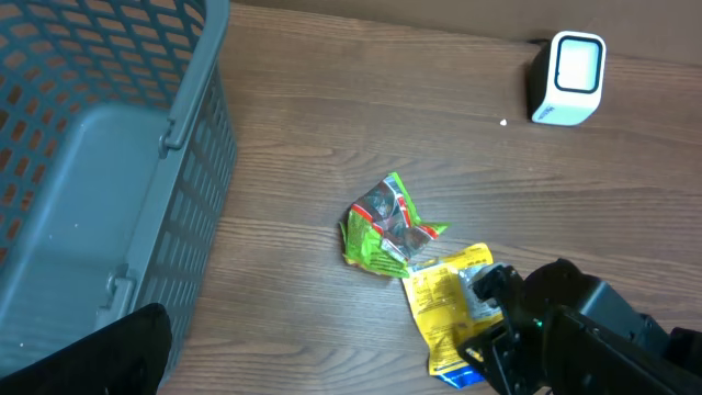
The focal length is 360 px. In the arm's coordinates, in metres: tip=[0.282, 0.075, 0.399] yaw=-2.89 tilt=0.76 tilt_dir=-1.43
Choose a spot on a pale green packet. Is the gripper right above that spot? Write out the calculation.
Pale green packet: pixel (386, 232)
Where the gripper would land: (319, 312)
Offset right in the picture: about 0.083 m
Offset up in the picture: about 0.103 m
Picture right, in the arm's axes = (cos(yaw), sin(yaw)) = (cos(-2.89), sin(-2.89)) = (-0.969, -0.249)
Picture up, in the arm's axes = (-sin(yaw), cos(yaw)) = (0.249, -0.969)
Move = offset right * picture right + offset up * picture up = 0.083 * (-0.969, -0.249) + 0.103 * (0.249, -0.969) = (-0.055, -0.120) m
New position = tip + move = (0.282, 0.075) + (-0.055, -0.120) = (0.227, -0.045) m
Distance to move = sqrt((-0.055)^2 + (-0.120)^2) = 0.132 m
Lined up (within 0.02 m)? 0.132 >= 0.02, so no
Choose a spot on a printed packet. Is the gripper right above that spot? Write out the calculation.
Printed packet: pixel (452, 316)
Where the gripper would land: (319, 312)
Offset right in the picture: about 0.178 m
Offset up in the picture: about -0.005 m
Picture right, in the arm's axes = (cos(yaw), sin(yaw)) = (cos(-2.89), sin(-2.89)) = (-0.969, -0.249)
Picture up, in the arm's axes = (-sin(yaw), cos(yaw)) = (0.249, -0.969)
Move = offset right * picture right + offset up * picture up = 0.178 * (-0.969, -0.249) + (-0.005) * (0.249, -0.969) = (-0.174, -0.039) m
New position = tip + move = (0.282, 0.075) + (-0.174, -0.039) = (0.108, 0.036) m
Distance to move = sqrt((-0.174)^2 + (-0.039)^2) = 0.178 m
Lined up (within 0.02 m)? 0.178 >= 0.02, so no
